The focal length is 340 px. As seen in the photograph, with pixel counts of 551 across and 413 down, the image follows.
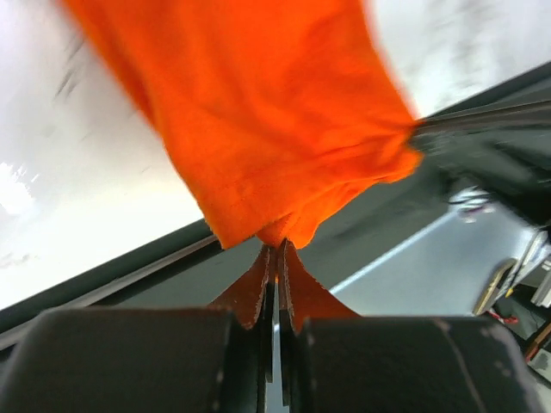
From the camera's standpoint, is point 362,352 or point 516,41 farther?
point 516,41

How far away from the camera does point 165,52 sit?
0.509 ft

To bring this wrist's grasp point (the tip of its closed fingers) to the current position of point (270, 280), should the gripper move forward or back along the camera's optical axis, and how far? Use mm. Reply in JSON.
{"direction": "back", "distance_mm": 50}

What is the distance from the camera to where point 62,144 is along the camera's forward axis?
0.160 meters

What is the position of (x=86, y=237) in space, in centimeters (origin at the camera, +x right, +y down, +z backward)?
(-10.9, 1.6, -18.8)

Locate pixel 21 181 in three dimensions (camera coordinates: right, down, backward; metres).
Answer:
(-0.122, -0.012, -0.158)

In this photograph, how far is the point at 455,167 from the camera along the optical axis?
174mm

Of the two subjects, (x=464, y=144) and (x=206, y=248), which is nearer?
(x=464, y=144)

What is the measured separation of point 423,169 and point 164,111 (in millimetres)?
285

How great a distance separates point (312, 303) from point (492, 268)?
0.777 meters

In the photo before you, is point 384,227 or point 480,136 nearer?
point 480,136

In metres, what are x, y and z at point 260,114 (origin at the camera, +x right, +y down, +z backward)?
(-0.010, -0.048, -0.174)

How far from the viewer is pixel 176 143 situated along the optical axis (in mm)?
158

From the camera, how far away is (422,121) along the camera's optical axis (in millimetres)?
174

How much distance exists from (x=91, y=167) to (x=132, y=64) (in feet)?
0.187

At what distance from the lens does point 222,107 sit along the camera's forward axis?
0.548 feet

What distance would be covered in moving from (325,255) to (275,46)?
201 millimetres

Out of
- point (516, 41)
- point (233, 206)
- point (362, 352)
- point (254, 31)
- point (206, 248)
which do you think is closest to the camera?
point (362, 352)

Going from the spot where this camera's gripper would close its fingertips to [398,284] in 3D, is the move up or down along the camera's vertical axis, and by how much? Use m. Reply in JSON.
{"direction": "down", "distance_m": 0.085}

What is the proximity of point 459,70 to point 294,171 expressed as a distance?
0.250 m

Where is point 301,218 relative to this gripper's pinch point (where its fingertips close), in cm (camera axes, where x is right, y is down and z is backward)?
(1.2, -1.3, -0.8)

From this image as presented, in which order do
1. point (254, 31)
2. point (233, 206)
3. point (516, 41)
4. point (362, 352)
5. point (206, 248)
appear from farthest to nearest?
point (516, 41)
point (206, 248)
point (254, 31)
point (233, 206)
point (362, 352)

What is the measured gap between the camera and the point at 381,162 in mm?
175

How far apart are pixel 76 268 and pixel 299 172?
140 mm

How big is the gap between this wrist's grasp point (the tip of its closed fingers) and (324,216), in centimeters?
3.3

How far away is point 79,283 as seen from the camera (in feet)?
0.655

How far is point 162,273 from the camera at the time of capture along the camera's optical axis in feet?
0.754
